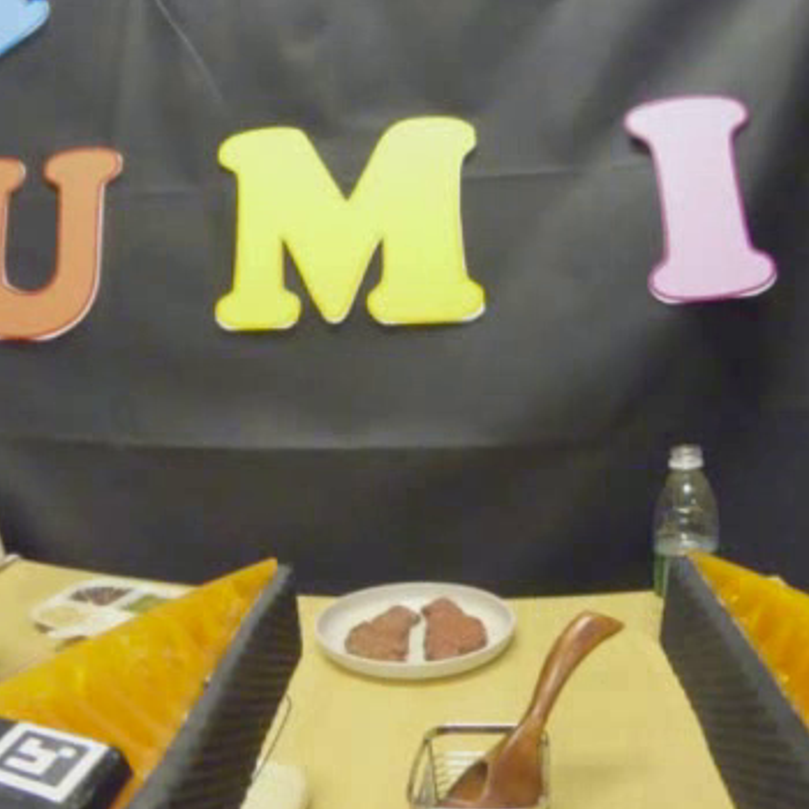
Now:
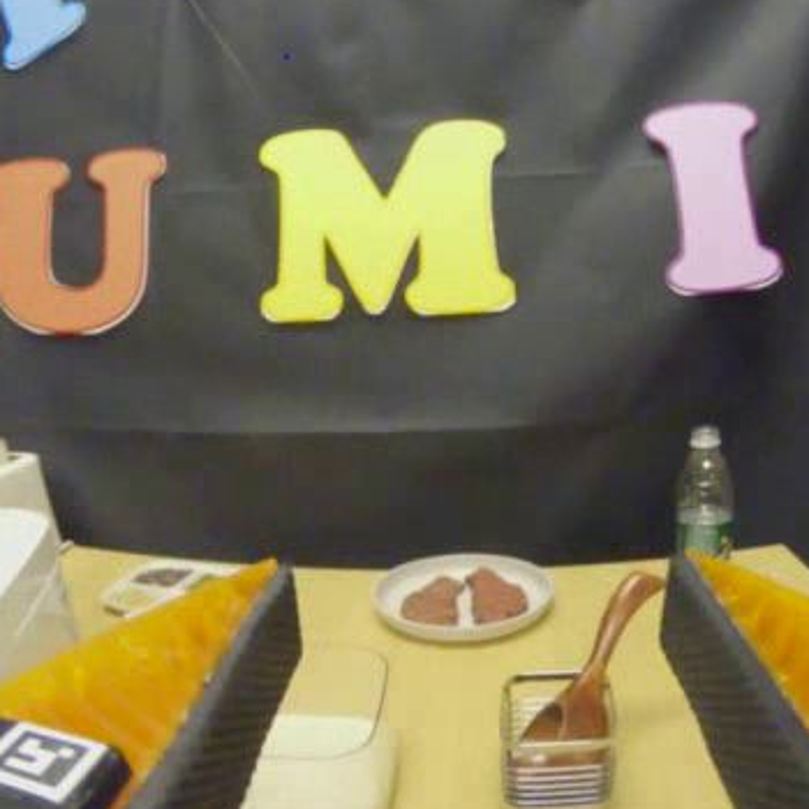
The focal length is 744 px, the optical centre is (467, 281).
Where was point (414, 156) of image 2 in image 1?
[379, 154]
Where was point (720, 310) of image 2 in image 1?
[709, 320]
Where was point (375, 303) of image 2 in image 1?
[335, 311]
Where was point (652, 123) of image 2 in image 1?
[634, 119]
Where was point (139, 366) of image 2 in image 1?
[90, 374]
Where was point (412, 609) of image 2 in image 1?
[358, 641]
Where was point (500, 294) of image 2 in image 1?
[469, 302]
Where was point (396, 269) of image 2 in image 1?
[358, 274]
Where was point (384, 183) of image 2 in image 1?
[347, 184]
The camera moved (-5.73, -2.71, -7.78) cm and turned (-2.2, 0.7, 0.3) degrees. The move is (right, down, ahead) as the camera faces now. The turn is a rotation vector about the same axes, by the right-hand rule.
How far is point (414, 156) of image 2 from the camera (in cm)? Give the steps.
Match in image 1: (379, 154)
Lens distortion: too large to triangulate
Depth ≈ 107.3 cm
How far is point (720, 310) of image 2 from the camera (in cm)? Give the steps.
Match in image 1: (709, 320)
Lens distortion: too large to triangulate
Depth ≈ 102.9 cm
